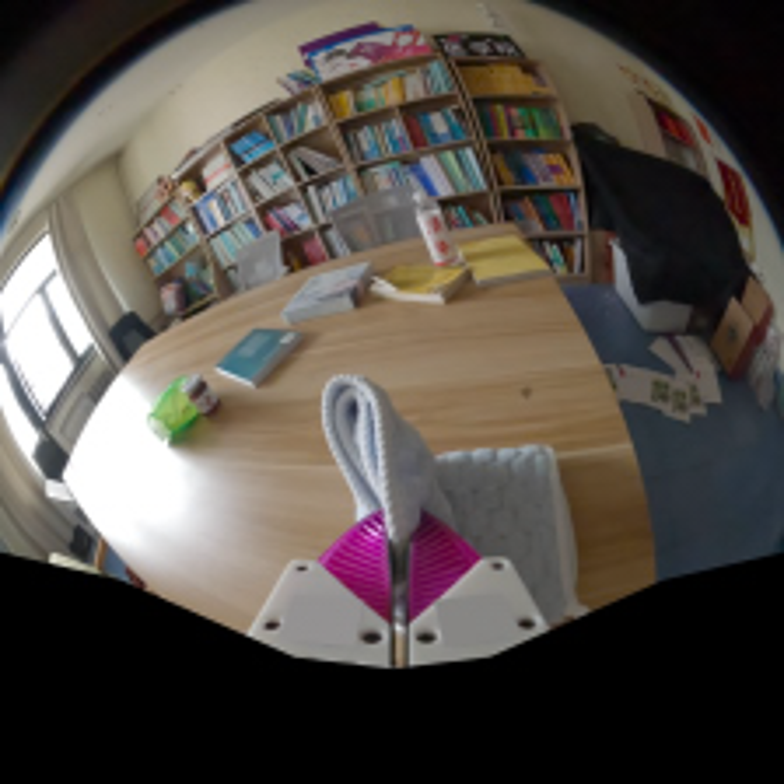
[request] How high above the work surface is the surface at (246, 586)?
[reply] 0.000 metres
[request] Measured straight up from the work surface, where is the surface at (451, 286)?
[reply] 0.019 metres
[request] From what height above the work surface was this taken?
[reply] 0.312 metres
